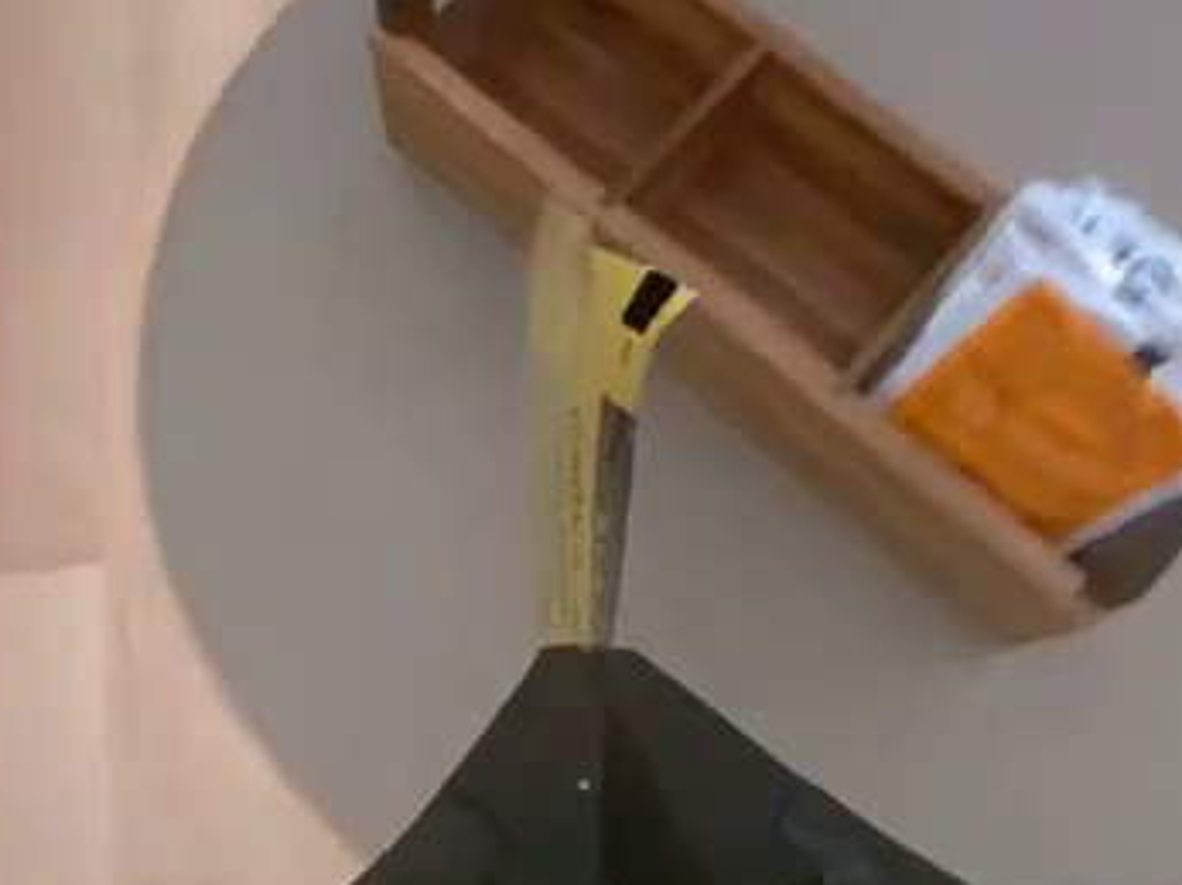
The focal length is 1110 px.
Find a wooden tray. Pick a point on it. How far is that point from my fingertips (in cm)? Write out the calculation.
Where the fingertips would meet: at (595, 699), depth ≈ 10.9 cm
Wooden tray: at (589, 87), depth ≈ 34.1 cm
Ahead = object depth − fingertip depth = 34.1 − 10.9 = 23.2 cm
Right of the fingertips ≈ 2.1 cm
Down from the fingertips ≈ -14.9 cm
Distance = √(ahead² + right² + down²) = √(23.2² + 2.1² + (-14.9)²) = 27.7 cm
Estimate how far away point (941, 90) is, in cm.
34.9
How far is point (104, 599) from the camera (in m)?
0.32
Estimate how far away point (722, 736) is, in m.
0.08
